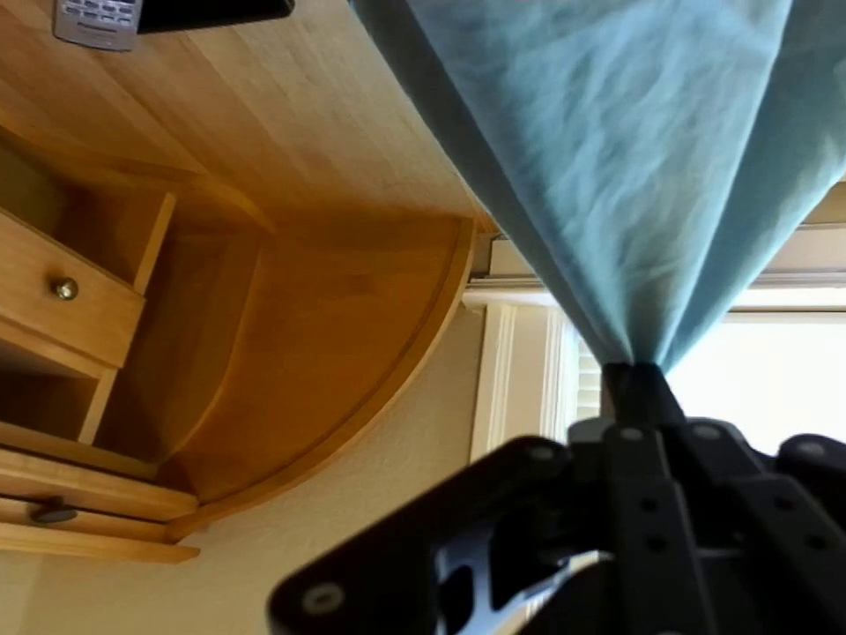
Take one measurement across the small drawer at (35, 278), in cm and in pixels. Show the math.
Actual size ≈ 8.2 cm
Opposite edges: (13, 321), (55, 242)
Size in pixels = √((55 - 13)² + (321 - 242)²) = 89 px
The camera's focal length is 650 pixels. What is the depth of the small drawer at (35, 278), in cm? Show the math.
Distance = focal length × actual size / size in pixels = 650 × 8.2 / 89 = 59.9 cm
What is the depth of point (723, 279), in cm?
15.9
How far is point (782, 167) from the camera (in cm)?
15.5
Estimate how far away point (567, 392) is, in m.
0.811
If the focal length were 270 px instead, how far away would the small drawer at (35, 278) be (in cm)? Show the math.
Distance = focal length × actual size / size in pixels = 270 × 8.2 / 89 = 24.9 cm
